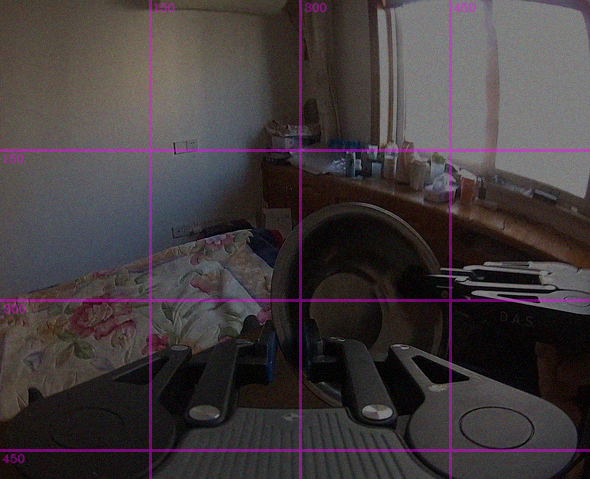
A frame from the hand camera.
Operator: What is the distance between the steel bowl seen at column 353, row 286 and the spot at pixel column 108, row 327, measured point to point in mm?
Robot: 911 mm
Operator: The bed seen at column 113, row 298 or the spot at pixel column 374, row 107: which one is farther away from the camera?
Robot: the spot at pixel column 374, row 107
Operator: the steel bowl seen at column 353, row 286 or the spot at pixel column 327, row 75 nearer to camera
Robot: the steel bowl seen at column 353, row 286
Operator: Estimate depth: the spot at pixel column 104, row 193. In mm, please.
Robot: 1569 mm
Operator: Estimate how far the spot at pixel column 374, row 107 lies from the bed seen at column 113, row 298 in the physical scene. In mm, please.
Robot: 1729 mm
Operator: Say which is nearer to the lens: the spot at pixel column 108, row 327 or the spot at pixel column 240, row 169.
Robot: the spot at pixel column 108, row 327
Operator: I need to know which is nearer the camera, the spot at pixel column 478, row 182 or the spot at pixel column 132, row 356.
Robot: the spot at pixel column 132, row 356
